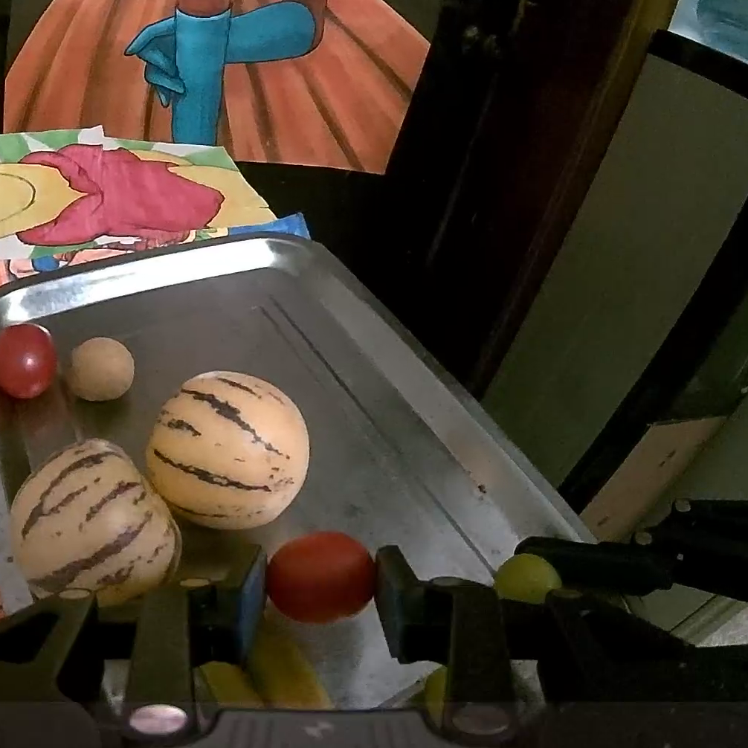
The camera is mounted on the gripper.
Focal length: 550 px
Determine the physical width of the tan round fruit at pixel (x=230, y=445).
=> 0.050 meters
